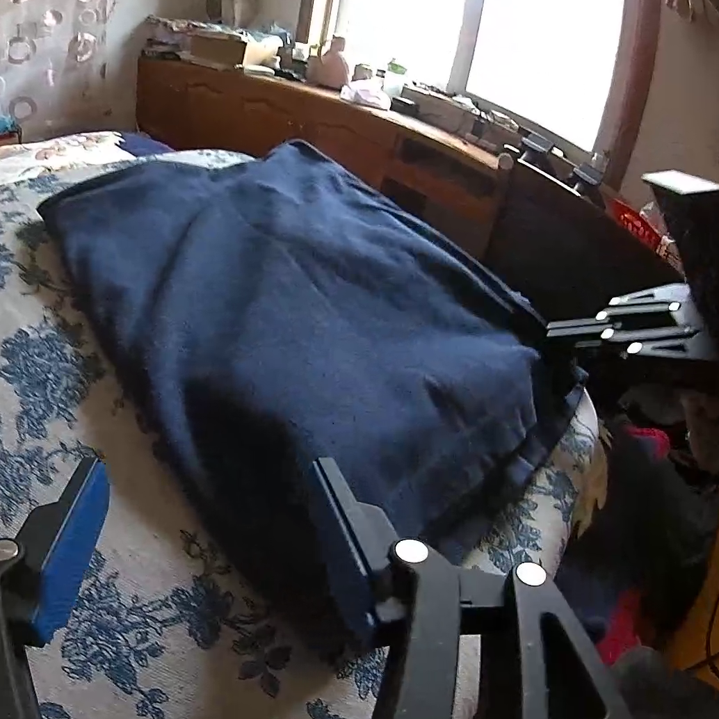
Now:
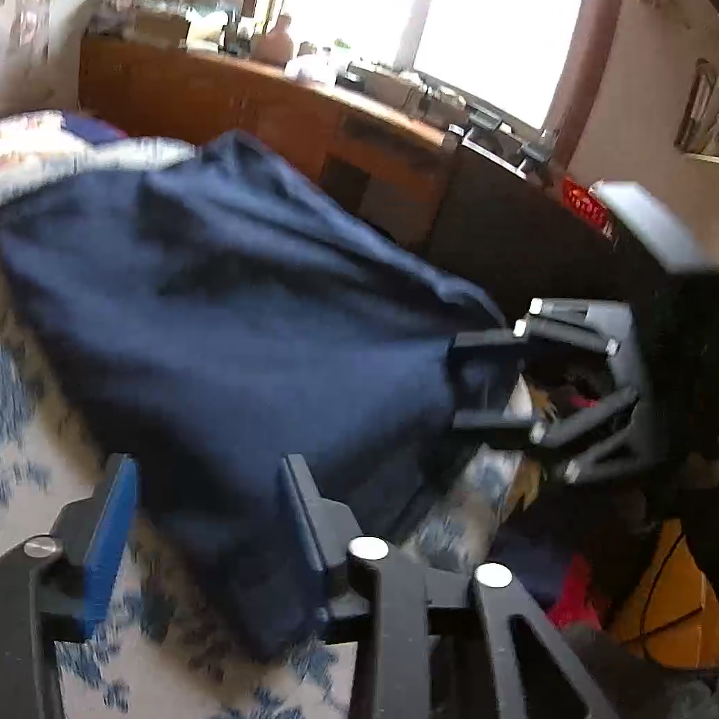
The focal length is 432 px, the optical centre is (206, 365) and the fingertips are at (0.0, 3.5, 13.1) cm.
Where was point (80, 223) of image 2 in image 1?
[141, 212]
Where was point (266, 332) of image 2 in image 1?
[326, 321]
